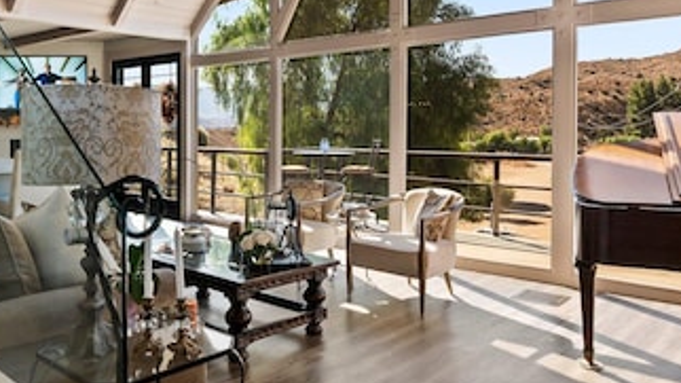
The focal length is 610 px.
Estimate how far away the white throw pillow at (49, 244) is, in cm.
151.7
